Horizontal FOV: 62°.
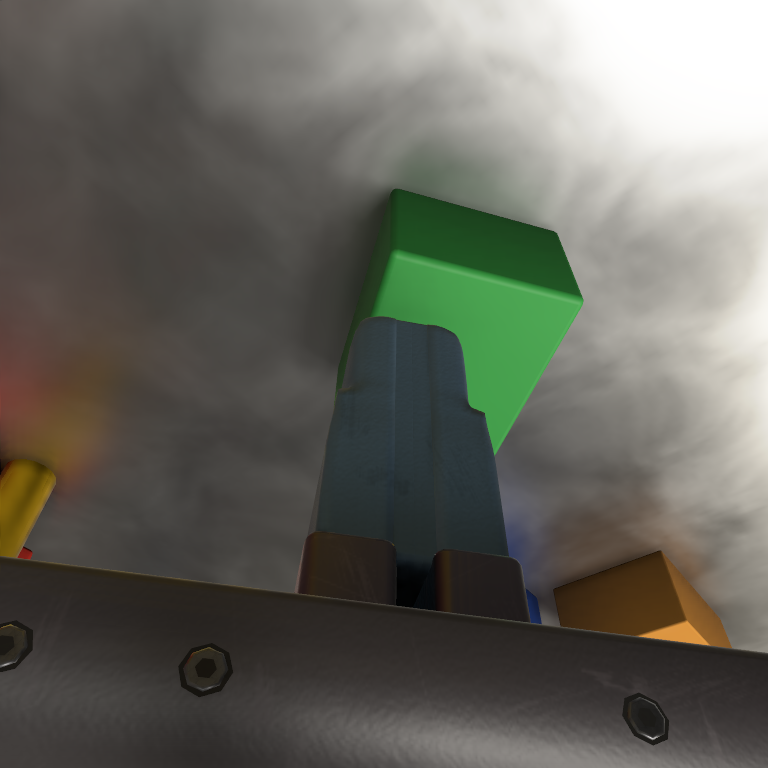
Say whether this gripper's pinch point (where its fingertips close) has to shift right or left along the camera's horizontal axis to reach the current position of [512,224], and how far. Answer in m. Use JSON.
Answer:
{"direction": "right", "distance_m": 0.038}

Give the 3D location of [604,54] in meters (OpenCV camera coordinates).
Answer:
(0.058, -0.087, 0.167)

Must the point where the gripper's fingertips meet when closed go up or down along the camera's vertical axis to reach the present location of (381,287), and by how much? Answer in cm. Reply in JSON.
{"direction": "up", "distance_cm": 2.8}

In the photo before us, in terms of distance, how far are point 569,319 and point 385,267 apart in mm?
53

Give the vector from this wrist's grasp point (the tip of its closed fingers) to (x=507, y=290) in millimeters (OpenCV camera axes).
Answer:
(31, -27, 37)

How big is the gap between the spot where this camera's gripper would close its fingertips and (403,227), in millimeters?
61

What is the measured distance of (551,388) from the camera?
0.244 meters

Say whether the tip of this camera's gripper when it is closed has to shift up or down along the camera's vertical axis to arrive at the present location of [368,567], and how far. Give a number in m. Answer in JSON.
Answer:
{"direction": "down", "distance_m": 0.020}

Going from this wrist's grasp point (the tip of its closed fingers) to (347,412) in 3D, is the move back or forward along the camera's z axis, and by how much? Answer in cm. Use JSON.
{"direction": "back", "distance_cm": 3.5}

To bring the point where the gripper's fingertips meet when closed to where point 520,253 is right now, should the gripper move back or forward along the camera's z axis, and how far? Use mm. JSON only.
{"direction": "forward", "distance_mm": 49}

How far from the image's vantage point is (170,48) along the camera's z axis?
0.550 feet

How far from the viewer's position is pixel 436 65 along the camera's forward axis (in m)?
0.169

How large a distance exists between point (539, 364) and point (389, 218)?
2.38 inches

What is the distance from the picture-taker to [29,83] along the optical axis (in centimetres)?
17.4

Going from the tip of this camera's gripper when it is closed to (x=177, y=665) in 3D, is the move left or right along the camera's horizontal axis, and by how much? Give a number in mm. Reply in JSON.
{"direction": "left", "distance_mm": 20}

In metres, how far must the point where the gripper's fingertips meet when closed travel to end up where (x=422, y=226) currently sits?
0.065

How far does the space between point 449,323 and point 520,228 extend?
4.2 cm

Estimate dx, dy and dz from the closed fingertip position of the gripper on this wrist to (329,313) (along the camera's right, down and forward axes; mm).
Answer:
(-21, -27, 91)

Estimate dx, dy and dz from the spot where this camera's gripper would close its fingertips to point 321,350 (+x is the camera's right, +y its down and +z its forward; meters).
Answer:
(-0.025, -0.014, 0.102)

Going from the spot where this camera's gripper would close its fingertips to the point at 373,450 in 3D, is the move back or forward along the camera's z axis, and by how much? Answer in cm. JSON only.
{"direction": "back", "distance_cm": 4.0}
